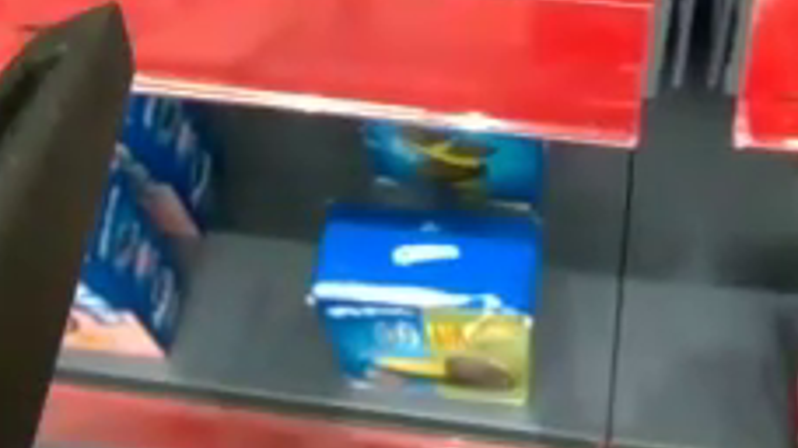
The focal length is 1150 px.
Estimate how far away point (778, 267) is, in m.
0.623
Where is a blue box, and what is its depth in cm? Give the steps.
Position in the image: (425, 274)
Endpoints: (309, 298), (533, 309)
Size in pixels = √((533 − 309)² + (309 − 298)²) = 224 px
Physical size ≈ 9.8 cm
Distance = focal length × physical size / size in pixels = 1150 × 9.8 / 224 = 50.3 cm
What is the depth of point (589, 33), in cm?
23.6
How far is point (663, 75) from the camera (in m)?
0.245
